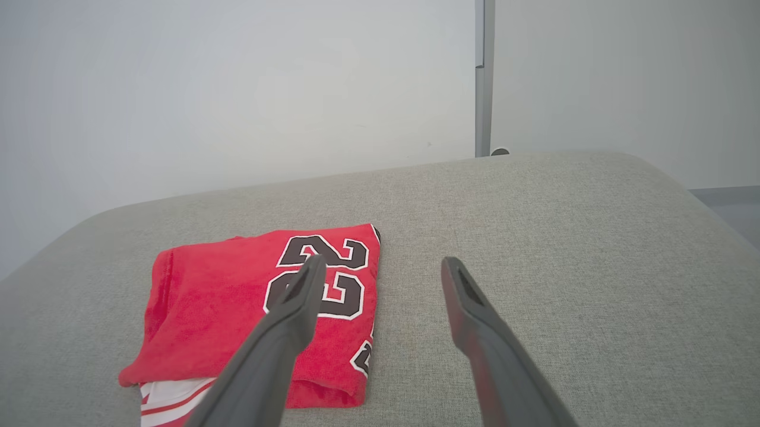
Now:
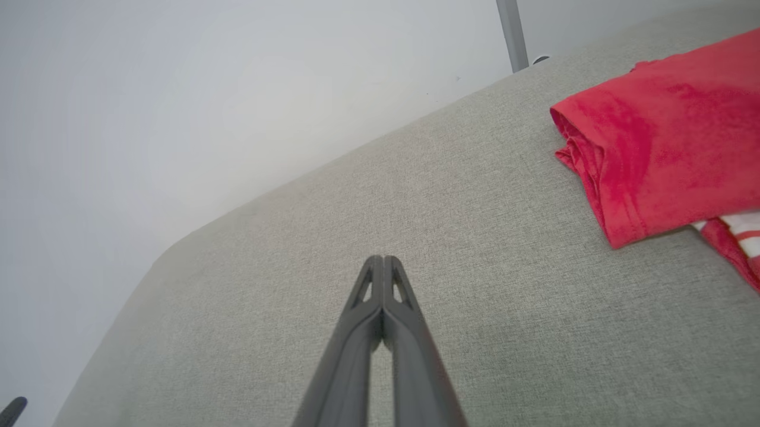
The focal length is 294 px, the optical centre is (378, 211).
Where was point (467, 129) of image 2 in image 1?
[422, 194]
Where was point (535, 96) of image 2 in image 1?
[480, 185]
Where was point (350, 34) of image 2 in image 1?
[348, 76]
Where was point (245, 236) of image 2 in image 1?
[189, 228]
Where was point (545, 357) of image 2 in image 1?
[426, 400]
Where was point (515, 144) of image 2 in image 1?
[454, 219]
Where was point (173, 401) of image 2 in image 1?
[62, 375]
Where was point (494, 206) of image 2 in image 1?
[423, 266]
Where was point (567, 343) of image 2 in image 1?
[446, 392]
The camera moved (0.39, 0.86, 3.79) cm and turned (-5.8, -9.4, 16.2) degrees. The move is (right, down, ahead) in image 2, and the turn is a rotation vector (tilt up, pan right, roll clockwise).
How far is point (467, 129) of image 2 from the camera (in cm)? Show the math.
Match in image 1: (422, 194)
Lens distortion: small
Corrected for the turn = (422, 194) rotated by (5.8, 9.4, -16.2) degrees = (462, 144)
Shift in y = 144 - 129 = 15 px
Pixels from centre = 144 - 211 = -67 px
Depth = (focal length × move down - pixels from centre × move ahead) / shift = (294 × 0.86 - (-67) × 3.79) / 15 = (252.84 - (-253.93)) / 15 = 506.77 / 15 = 33.8 cm
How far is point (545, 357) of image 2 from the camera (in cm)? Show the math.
Match in image 1: (426, 400)
Lens distortion: small
Corrected for the turn = (426, 400) rotated by (5.8, 9.4, -16.2) degrees = (520, 342)
Shift in x = 520 - 545 = -25 px
Pixels from centre = 520 - 378 = 142 px
Depth = (focal length × move right - pixels from centre × move ahead) / shift = (294 × 0.39 - 142 × 3.79) / (-25) = (114.66 - 538.18) / (-25) = -423.52 / (-25) = 16.9 cm
